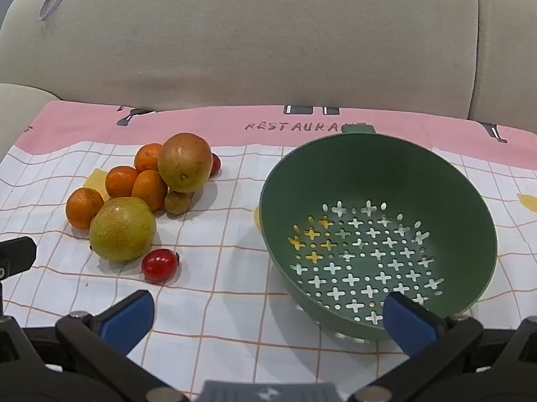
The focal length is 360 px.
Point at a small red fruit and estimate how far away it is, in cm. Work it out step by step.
Position in the image: (160, 264)
Edges: (160, 249), (160, 284)
Apparent span = 284 - 249 = 35 px
Actual span ≈ 3.3 cm
Distance = focal length · actual span / apparent span = 360 · 3.3 / 35 = 33.9 cm
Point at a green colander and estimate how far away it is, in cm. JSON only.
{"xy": [365, 214], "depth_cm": 36.2}
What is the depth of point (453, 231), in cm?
29.7
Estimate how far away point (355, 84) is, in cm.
51.0
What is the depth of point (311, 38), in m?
0.488
